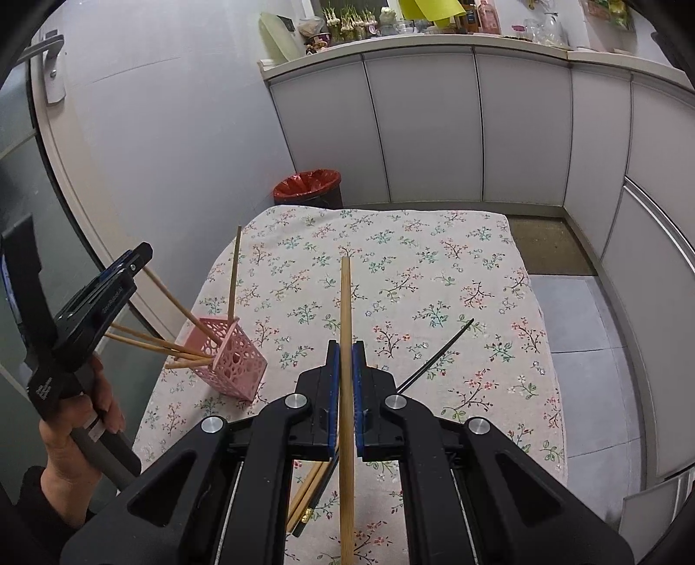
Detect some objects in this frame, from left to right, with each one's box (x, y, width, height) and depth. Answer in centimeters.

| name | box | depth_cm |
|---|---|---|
| pink plastic basket | [185, 317, 82, 84] | 30.6 |
| trash can | [273, 169, 70, 40] | 85.2 |
| black chopstick | [292, 319, 182, 218] | 21.7 |

